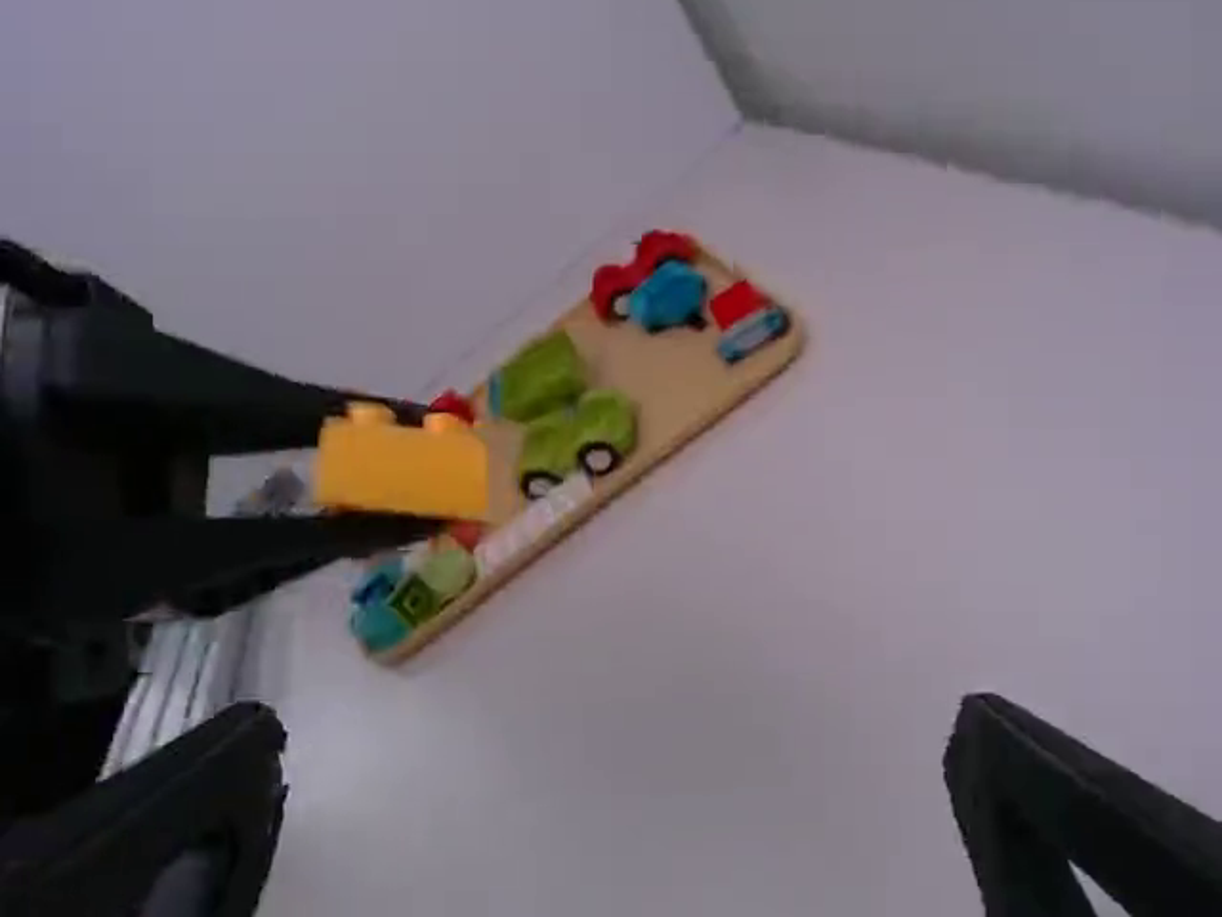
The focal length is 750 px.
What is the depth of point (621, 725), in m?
0.37
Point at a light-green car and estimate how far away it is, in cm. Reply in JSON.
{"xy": [587, 434], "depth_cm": 49.8}
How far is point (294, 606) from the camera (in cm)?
67.2
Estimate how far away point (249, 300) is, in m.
0.73
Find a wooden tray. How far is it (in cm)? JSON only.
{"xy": [673, 371], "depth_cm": 54.2}
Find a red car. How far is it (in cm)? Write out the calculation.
Position in the image: (659, 247)
Endpoints: (594, 308), (681, 233)
Size in pixels = sqrt((681 - 594)^2 + (308 - 233)^2) = 115 px
True size ≈ 9.6 cm
Distance from the camera = focal length * true size / size in pixels = 750 * 9.6 / 115 = 62.6 cm
